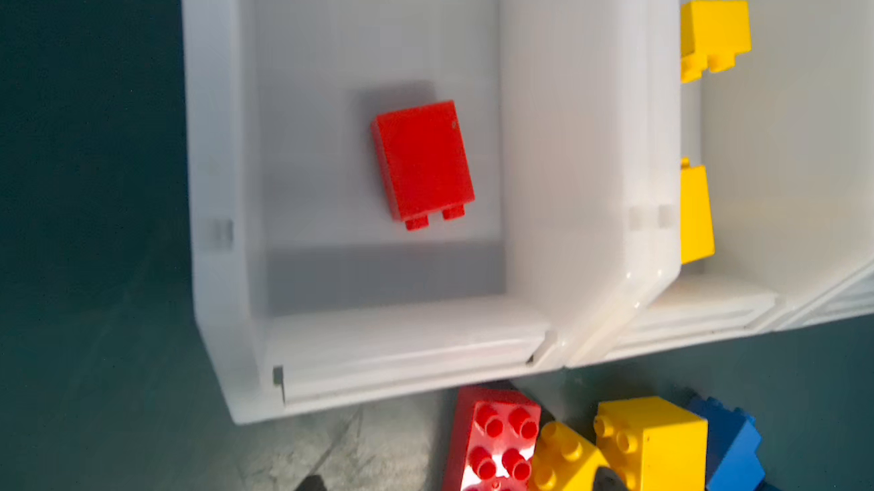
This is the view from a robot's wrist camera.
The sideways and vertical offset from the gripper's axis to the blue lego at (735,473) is 14.2 cm to the right and 11.9 cm down.
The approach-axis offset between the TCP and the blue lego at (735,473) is 8.5 cm.
